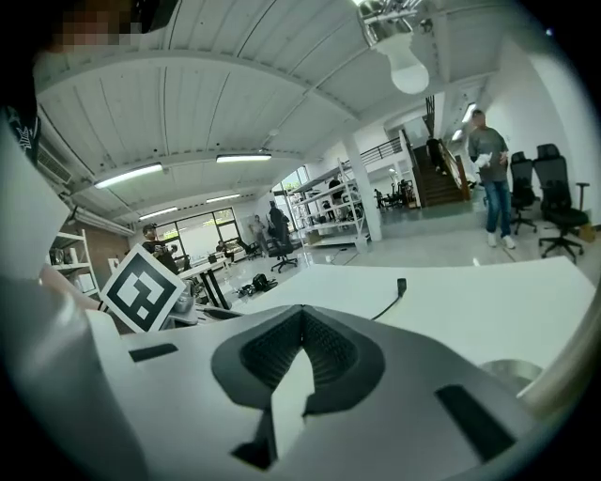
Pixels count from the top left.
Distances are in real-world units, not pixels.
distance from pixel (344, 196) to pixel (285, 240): 163 cm
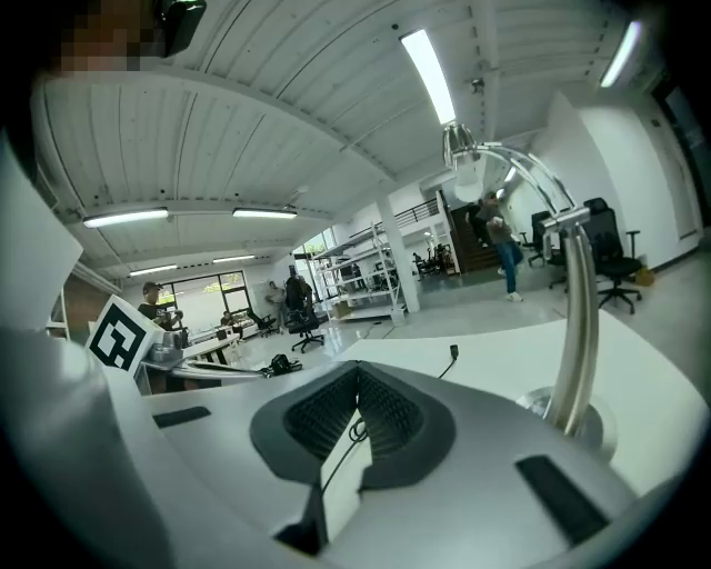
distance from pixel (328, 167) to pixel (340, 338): 300 cm
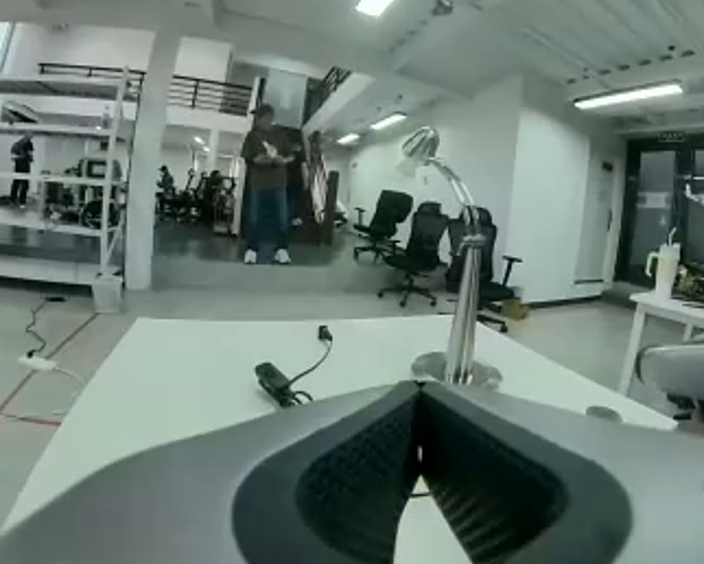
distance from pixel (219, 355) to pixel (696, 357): 63 cm
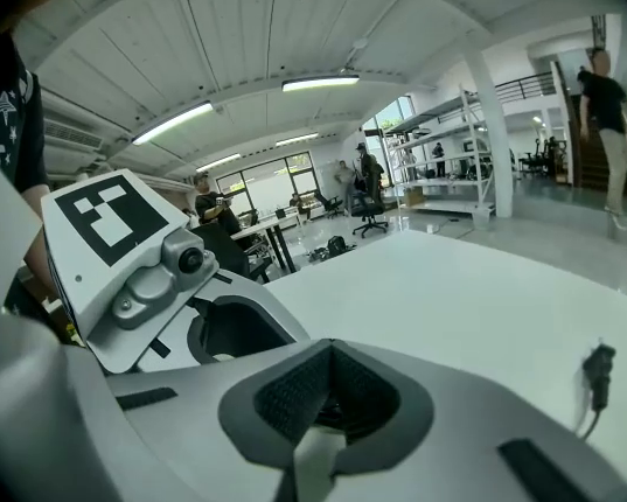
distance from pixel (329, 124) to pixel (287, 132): 111 cm
